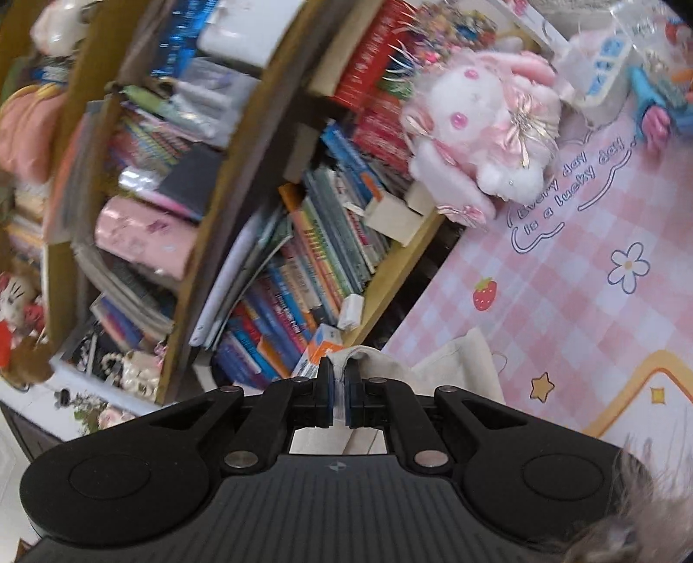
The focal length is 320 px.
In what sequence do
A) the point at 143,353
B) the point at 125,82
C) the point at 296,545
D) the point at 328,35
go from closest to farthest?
1. the point at 296,545
2. the point at 125,82
3. the point at 328,35
4. the point at 143,353

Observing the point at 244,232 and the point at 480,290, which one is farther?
the point at 244,232

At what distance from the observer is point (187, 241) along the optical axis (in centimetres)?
42.5

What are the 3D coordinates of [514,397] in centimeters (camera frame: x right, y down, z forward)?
(16.6, 10.1, 25.3)

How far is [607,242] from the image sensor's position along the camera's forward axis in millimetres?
206

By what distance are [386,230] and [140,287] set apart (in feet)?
1.331

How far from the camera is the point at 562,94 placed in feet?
0.844

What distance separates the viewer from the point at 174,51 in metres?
0.289

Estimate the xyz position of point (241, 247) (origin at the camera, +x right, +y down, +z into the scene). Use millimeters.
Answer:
(-121, -52, 405)

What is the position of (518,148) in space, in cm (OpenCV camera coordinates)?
(19.5, -14.8, 28.1)

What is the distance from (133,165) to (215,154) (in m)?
0.176

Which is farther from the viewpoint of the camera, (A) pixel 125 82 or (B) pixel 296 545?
(A) pixel 125 82

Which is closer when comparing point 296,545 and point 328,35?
point 296,545

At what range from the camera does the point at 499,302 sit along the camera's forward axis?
31.9 cm

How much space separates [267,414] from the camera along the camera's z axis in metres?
0.075

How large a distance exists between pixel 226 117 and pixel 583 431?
1.555ft

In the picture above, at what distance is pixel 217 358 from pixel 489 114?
0.641 metres

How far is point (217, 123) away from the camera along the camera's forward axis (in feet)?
1.087

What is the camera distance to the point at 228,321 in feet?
1.919

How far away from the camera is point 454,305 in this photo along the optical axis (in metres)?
0.392

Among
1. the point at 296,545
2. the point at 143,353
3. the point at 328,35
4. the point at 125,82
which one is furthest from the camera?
the point at 143,353

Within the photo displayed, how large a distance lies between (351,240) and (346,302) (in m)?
0.106

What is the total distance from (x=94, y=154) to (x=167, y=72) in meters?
0.183
